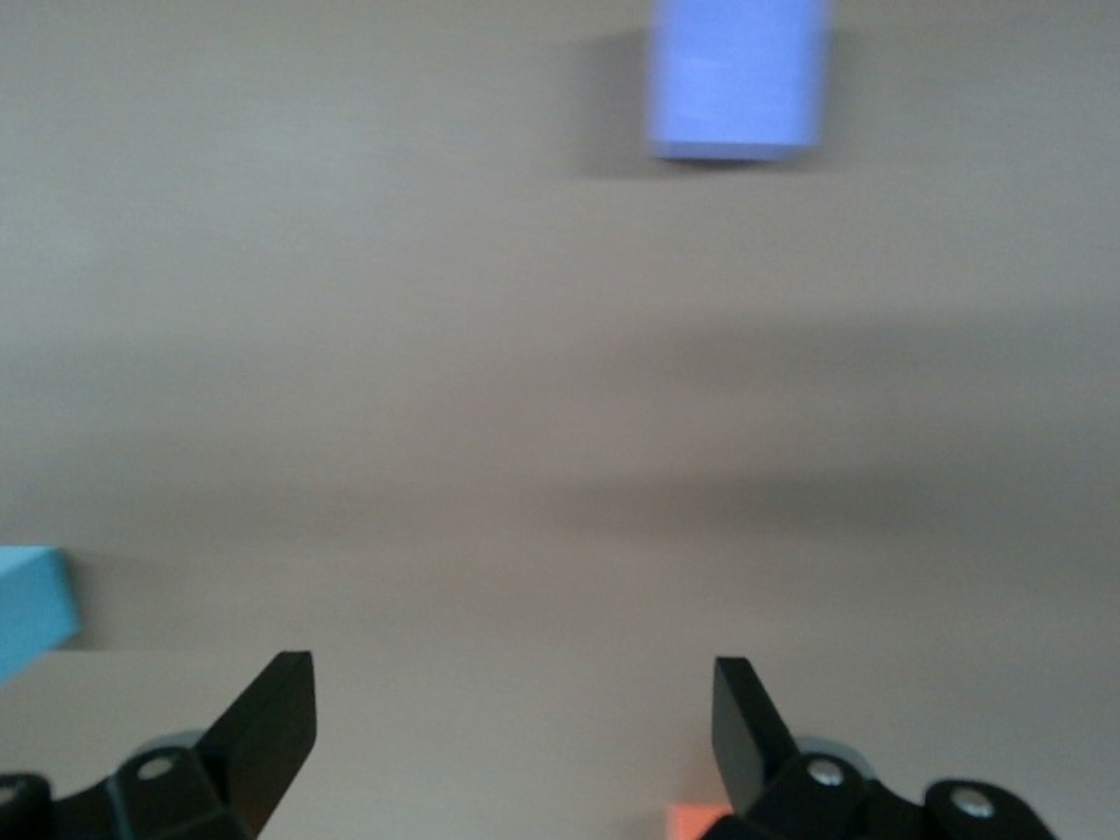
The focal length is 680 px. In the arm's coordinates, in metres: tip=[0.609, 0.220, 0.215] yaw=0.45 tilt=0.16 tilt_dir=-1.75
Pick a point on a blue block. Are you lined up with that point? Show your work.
Blue block: pixel (37, 604)
Where the gripper would land: (576, 437)
Error right in the picture ≈ -0.326 m
Error up in the picture ≈ -0.102 m
Picture right, in the arm's axes = (cos(yaw), sin(yaw)) = (cos(0.45), sin(0.45)) = (0.900, 0.435)
Picture up, in the arm's axes = (-sin(yaw), cos(yaw)) = (-0.435, 0.900)
Move = error right · picture right + error up · picture up = -0.326 · (0.900, 0.435) + (-0.102) · (-0.435, 0.900) = (-0.249, -0.234) m
Target = tip + move = (0.609, 0.220) + (-0.249, -0.234) = (0.360, -0.014) m
Distance to move = √((-0.249)² + (-0.234)²) = 0.342 m
Lined up (within 0.02 m)? 0.342 ≥ 0.02, so no
